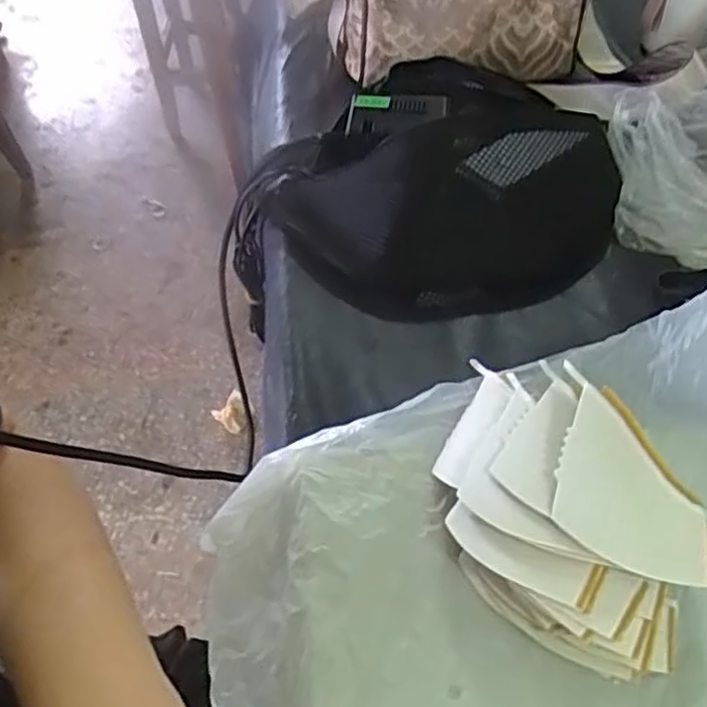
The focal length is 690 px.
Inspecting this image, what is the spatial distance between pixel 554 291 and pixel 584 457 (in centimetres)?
21.3

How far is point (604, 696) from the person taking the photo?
0.965 ft

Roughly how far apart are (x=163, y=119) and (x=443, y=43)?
1540mm

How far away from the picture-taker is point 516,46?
647mm

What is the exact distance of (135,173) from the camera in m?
1.865

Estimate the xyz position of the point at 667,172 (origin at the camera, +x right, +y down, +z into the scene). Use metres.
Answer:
(0.239, -0.138, 0.505)

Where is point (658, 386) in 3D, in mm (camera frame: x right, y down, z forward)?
(186, 20, 402)

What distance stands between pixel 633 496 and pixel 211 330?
48.52 inches

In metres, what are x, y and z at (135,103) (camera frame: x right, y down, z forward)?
(-0.625, -0.723, 2.088)

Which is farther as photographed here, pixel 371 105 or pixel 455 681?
pixel 371 105

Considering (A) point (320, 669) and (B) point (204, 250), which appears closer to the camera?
(A) point (320, 669)

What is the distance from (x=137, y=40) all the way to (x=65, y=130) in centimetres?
46.1

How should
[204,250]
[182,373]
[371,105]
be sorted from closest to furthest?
1. [371,105]
2. [182,373]
3. [204,250]

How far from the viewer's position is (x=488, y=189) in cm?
51.6

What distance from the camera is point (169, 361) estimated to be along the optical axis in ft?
4.774

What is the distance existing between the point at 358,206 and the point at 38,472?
27.7 cm

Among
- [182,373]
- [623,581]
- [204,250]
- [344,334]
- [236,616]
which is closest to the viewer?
[623,581]

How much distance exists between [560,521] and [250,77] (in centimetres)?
71.5

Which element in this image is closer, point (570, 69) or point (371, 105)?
point (371, 105)

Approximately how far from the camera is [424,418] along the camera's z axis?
403 mm

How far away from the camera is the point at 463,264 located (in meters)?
0.508

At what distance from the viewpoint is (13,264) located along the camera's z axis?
168.4 cm

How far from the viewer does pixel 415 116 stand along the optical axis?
51.5 centimetres
